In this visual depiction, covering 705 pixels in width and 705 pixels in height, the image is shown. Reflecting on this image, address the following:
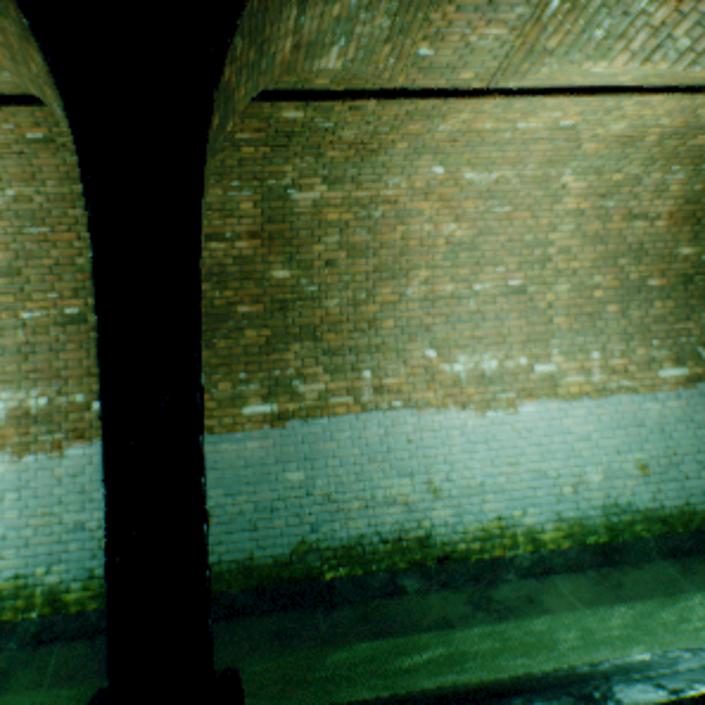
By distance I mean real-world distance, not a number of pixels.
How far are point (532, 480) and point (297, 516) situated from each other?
267 centimetres

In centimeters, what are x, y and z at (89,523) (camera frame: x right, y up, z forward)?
(-268, -169, 791)

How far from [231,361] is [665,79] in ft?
17.2

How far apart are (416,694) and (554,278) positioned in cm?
620

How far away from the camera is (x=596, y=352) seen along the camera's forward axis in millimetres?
9258

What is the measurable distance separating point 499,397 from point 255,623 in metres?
3.59

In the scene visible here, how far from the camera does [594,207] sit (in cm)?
879

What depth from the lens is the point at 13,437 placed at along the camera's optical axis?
7912 mm

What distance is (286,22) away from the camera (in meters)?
4.35

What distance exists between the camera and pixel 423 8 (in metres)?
5.44

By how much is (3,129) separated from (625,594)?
739 centimetres

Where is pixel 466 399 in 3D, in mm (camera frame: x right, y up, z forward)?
(1295, -498, 8872)

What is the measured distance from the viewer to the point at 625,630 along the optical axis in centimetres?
716

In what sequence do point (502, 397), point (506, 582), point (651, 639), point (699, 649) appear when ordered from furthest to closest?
1. point (502, 397)
2. point (506, 582)
3. point (651, 639)
4. point (699, 649)

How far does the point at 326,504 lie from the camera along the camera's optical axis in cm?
837

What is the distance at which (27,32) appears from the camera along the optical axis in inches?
139

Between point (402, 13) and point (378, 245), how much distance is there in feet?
10.9

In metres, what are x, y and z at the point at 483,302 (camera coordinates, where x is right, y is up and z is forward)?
(1.53, 0.62, 8.97)

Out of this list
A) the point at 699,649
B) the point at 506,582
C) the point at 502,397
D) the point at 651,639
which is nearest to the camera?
the point at 699,649

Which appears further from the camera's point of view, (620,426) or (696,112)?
(620,426)

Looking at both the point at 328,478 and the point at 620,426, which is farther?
the point at 620,426

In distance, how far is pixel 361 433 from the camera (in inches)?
338
